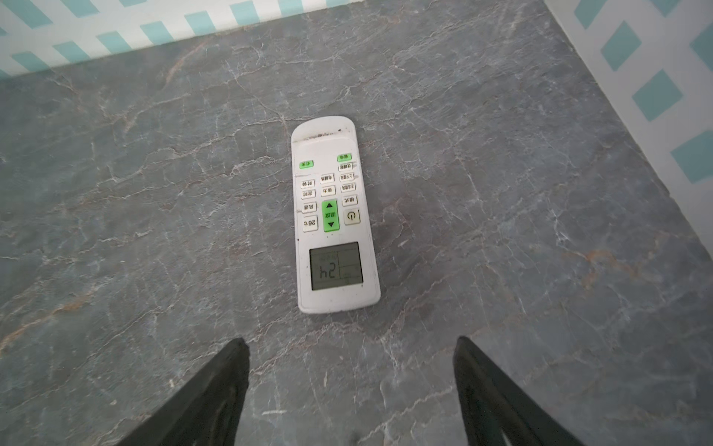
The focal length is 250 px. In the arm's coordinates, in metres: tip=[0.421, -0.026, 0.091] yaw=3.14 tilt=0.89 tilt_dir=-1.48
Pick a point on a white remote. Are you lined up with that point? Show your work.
White remote: at (338, 277)
Where the gripper would land, going straight down: (361, 345)
Error right in the image ~ -0.014 m
Error up in the image ~ 0.039 m
Image right, in the arm's axes = (cos(yaw), sin(yaw)) = (cos(3.14), sin(3.14)) = (-1.000, 0.002)
Image up, in the arm's axes = (-sin(yaw), cos(yaw)) = (-0.002, -1.000)
Move = error right * image right + error up * image up = -0.014 * (-1.000, 0.002) + 0.039 * (-0.002, -1.000) = (0.014, -0.039) m
Goal = tip + move = (0.421, -0.026) + (0.014, -0.039) = (0.435, -0.065) m
Length of the move = sqrt(0.014**2 + (-0.039)**2) = 0.041 m
Lined up (within 0.02 m)? 0.041 >= 0.02, so no
